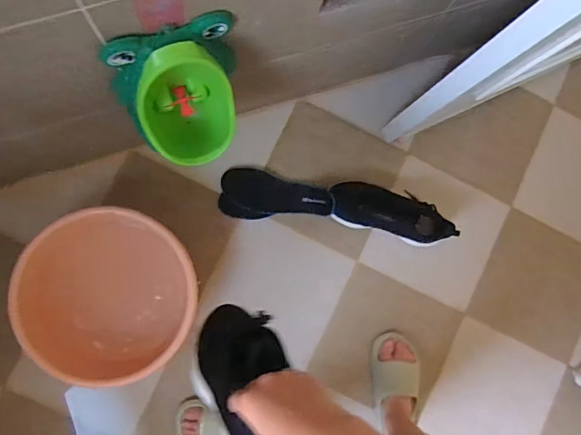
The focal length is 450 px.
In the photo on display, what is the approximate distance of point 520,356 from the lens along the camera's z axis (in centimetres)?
107.0

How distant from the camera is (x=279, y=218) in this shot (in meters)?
1.075

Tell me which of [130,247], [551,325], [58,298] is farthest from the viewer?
[551,325]

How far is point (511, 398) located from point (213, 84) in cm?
98.6

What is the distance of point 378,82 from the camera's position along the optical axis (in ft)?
3.318

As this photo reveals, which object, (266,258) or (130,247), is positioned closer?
(130,247)

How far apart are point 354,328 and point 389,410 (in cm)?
21.0

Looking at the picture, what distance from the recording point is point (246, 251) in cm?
108.3

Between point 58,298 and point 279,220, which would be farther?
point 279,220

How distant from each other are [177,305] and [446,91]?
2.305 feet

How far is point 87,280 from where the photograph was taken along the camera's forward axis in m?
0.899

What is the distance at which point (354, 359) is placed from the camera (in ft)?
3.594

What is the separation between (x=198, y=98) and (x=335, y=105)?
1.391 ft

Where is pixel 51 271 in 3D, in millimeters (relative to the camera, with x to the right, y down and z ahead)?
(-462, 105, 849)

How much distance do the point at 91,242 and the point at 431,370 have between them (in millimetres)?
835

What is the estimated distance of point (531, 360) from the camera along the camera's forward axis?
1069 mm

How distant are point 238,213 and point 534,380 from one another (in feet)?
2.659

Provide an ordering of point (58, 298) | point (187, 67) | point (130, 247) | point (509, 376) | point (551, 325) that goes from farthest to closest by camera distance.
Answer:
point (551, 325) > point (509, 376) > point (130, 247) > point (58, 298) > point (187, 67)

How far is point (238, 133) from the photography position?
1.004 meters

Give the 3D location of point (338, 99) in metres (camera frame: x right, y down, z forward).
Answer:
(0.111, -0.277, 1.053)

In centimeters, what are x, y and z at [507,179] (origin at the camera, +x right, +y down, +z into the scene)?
(58.5, -10.2, 122.0)

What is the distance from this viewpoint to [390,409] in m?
0.935

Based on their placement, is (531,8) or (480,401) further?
(480,401)
